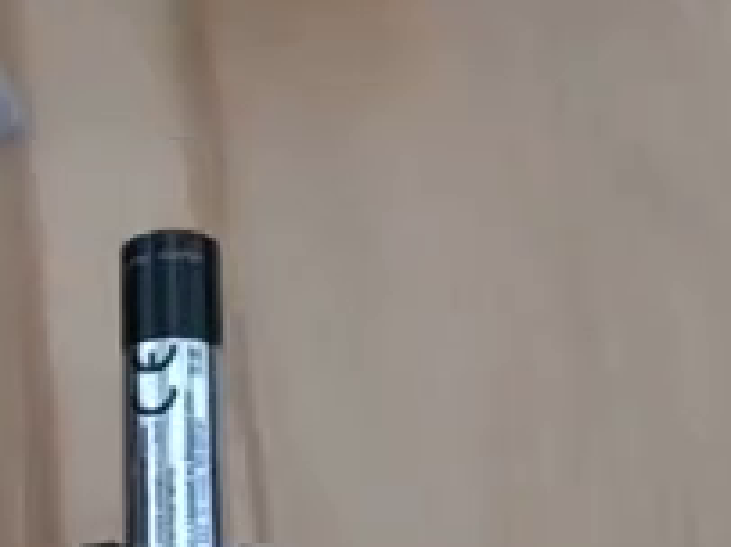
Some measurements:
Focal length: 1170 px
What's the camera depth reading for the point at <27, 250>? 27.6 cm
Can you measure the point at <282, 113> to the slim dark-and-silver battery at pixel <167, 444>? 20.1 cm
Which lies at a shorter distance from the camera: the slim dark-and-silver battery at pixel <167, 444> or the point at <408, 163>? The slim dark-and-silver battery at pixel <167, 444>
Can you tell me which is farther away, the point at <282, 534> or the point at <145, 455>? The point at <282, 534>
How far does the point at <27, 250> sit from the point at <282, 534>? 9.2 cm
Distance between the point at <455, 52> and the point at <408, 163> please 3.2 cm
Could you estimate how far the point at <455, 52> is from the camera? 30.5 cm
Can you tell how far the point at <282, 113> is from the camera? 29.5 cm
